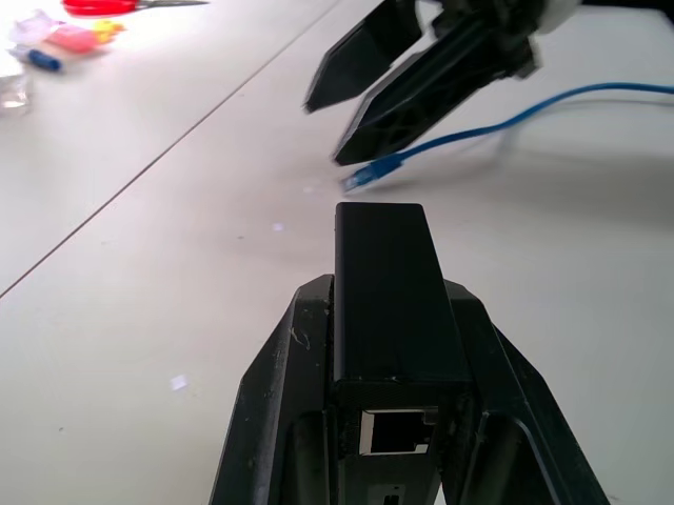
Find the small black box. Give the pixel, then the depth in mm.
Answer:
(x=383, y=304), 68 millimeters
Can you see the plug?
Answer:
yep
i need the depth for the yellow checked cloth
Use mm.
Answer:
no yellow checked cloth in view
